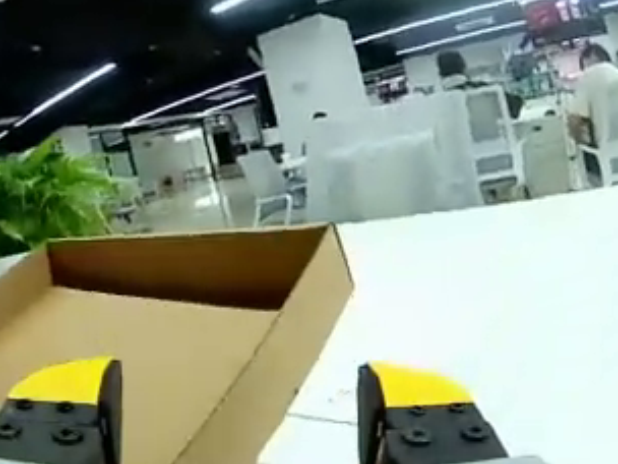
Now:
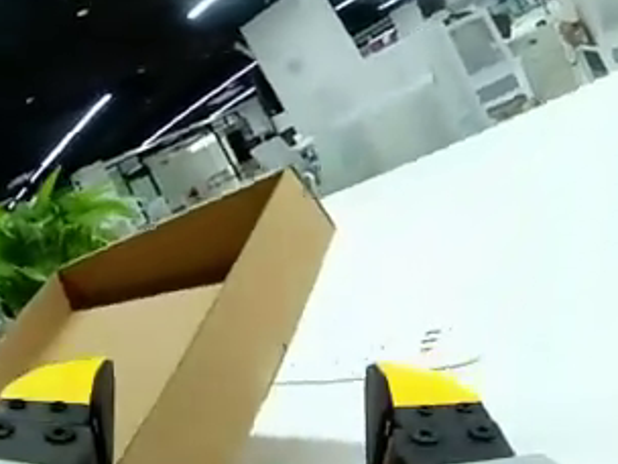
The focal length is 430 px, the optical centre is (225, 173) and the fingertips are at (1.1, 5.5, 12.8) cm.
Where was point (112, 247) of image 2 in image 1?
[113, 238]
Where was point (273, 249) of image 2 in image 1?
[303, 300]
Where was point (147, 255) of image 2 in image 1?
[151, 259]
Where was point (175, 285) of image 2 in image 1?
[178, 296]
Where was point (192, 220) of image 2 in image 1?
[211, 242]
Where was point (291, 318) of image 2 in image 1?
[305, 366]
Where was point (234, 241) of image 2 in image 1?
[256, 277]
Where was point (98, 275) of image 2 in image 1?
[92, 261]
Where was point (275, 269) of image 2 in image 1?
[300, 319]
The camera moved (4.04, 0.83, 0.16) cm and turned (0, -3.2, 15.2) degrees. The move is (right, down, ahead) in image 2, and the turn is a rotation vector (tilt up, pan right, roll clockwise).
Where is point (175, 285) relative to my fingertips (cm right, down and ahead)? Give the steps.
Same point in image 1: (178, 296)
Lens distortion: small
Corrected for the turn = (178, 296) rotated by (0, 3.2, -15.2) degrees = (236, 301)
Shift in x = 236 - 175 = 61 px
Pixels from centre = 236 - 225 = 11 px
Depth = (focal length * move right - pixels from centre * move ahead) / shift = (430 * 4.04 - 11 * 0.16) / 61 = (1737.2 - 1.76) / 61 = 1735.44 / 61 = 28.4 cm
Right of the camera: about -3.4 cm
Down from the camera: about 7.7 cm
Offset = (right, down, depth) - fingertips = (-3.4, 7.7, 28.4) - (1.1, 5.5, 12.8) = (-4.5, 2.2, 15.6) cm
Between the fingers? no
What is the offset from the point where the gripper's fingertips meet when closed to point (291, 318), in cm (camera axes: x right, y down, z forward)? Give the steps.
Same point in image 1: (305, 366)
Lens distortion: too large to triangulate
Depth: about 15.7 cm
Right of the camera: about 2.5 cm
Down from the camera: about 5.6 cm
Offset = (right, down, depth) - fingertips = (2.5, 5.6, 15.7) - (1.1, 5.5, 12.8) = (1.4, 0.1, 2.9) cm
Between the fingers? no
